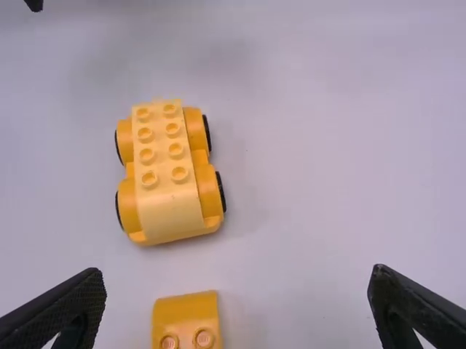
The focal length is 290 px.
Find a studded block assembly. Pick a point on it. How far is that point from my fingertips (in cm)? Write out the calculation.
Where the fingertips would meet: pixel (235, 282), depth ≈ 9.5 cm
Studded block assembly: pixel (169, 199), depth ≈ 14.7 cm
Forward = object depth - fingertip depth = 14.7 - 9.5 = 5.2 cm
Right of the fingertips ≈ -3.4 cm
Down from the fingertips ≈ -2.4 cm
Total distance = √(forward² + right² + down²) = √(5.2² + (-3.4)² + (-2.4)²) = 6.7 cm
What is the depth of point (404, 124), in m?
0.225
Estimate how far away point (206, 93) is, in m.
0.241
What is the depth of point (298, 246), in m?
0.173
